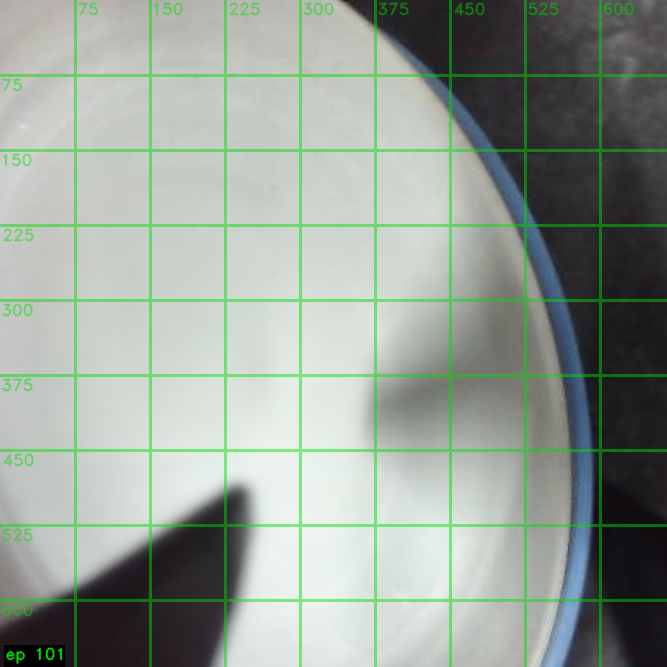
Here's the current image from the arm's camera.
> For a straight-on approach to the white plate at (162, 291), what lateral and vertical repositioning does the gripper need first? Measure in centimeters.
left 6.6 centimetres and up 2.5 centimetres
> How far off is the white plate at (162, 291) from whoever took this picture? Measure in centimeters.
16.8 centimetres
